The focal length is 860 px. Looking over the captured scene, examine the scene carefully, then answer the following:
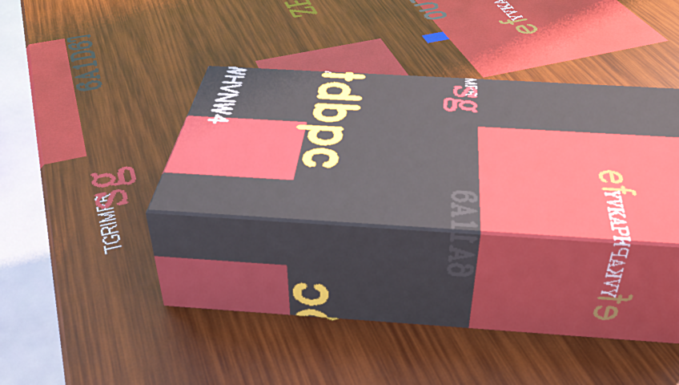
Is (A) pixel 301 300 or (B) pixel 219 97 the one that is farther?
(B) pixel 219 97

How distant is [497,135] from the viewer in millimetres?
294

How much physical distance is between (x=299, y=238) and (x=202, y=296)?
0.04 meters

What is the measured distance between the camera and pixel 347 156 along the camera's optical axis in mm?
285

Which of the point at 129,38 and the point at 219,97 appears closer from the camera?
the point at 219,97

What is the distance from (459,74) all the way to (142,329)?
0.20 meters

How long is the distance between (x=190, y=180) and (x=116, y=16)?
208mm

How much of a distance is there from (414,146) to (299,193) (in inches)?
1.76

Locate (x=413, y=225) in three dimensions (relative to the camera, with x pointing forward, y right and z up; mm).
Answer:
(259, 22, -10)

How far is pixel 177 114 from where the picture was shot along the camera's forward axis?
1.252 feet

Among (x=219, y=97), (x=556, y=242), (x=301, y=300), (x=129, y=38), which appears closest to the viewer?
(x=556, y=242)

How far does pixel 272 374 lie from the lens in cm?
27.0

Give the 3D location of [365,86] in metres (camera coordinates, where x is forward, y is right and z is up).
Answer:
(0.319, 0.010, 0.039)

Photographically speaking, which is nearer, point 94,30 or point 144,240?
point 144,240

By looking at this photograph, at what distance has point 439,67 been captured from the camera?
0.41 m

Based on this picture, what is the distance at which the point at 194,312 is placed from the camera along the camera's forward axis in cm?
29.0

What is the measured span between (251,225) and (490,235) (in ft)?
0.24

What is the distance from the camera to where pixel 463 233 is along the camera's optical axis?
10.13 inches

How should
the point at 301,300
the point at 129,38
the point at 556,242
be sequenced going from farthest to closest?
the point at 129,38 → the point at 301,300 → the point at 556,242

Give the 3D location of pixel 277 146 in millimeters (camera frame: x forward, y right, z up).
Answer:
(290, -21, 15)

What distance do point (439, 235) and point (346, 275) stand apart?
1.35 inches

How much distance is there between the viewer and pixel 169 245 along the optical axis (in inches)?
10.77

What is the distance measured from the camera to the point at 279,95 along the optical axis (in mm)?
315
